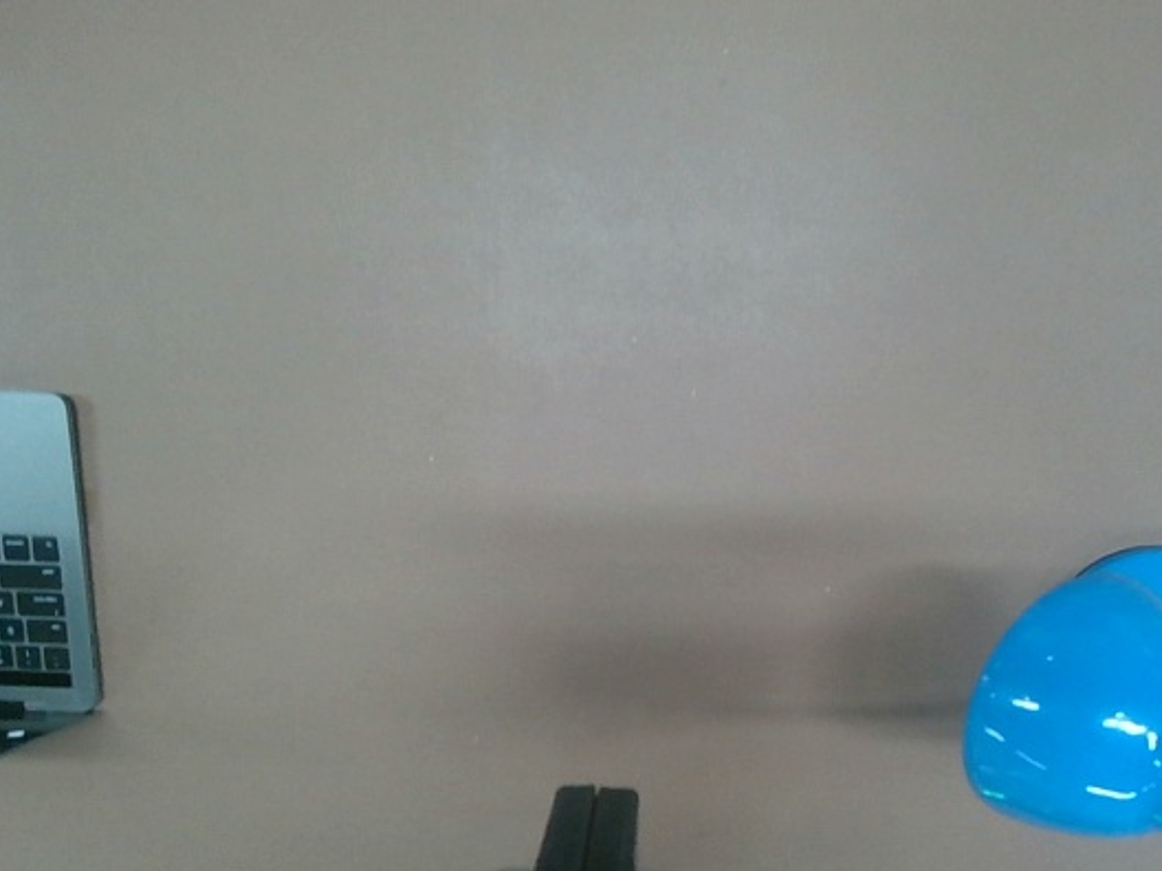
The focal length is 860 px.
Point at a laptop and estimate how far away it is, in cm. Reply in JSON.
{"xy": [23, 638], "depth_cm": 55.5}
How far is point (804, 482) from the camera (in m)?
0.545
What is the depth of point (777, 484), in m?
0.545
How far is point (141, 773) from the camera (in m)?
0.583
